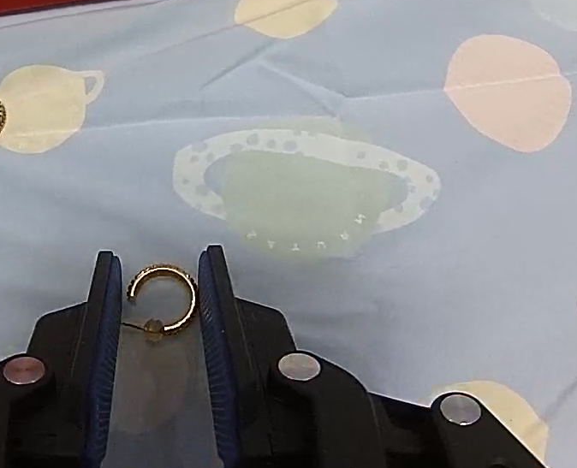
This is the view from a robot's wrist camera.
Point (452, 61) is how far from the camera, in inches? Just the number. 6.4
What's the distance from my viewpoint to point (454, 73), in inches? Just the number. 6.3
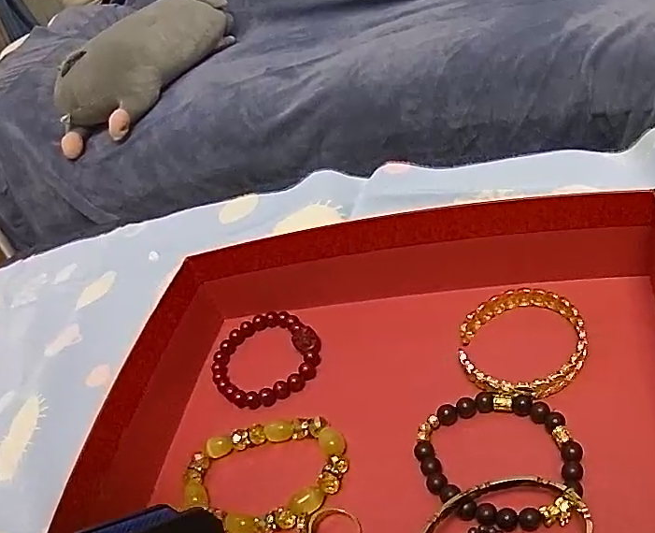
Point (126, 409) is how far from the camera, in inches? Just the number. 10.0
What's the distance from my viewpoint to point (337, 120), in inches? Just the number. 33.2
